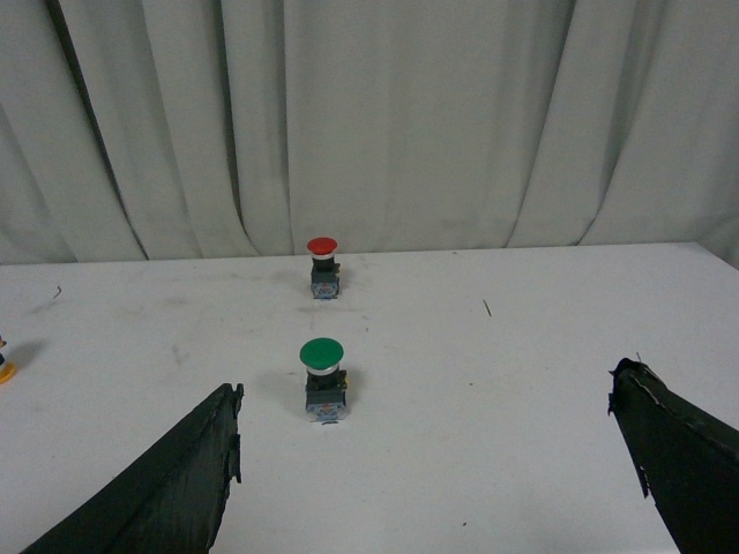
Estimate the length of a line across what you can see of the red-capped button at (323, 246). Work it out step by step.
True span ≈ 3.7 cm
Endpoints: (307, 246), (336, 246)
Span in pixels = 336 − 307 = 29 px
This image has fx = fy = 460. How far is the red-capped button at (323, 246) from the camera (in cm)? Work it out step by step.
Distance = focal length × true span ÷ span in pixels = 460 × 3.7 ÷ 29 = 58.7 cm
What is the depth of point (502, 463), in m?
0.39
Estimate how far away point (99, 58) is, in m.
0.53
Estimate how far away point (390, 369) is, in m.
0.49
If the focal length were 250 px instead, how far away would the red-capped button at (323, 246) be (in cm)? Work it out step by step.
Distance = focal length × true span ÷ span in pixels = 250 × 3.7 ÷ 29 = 31.9 cm
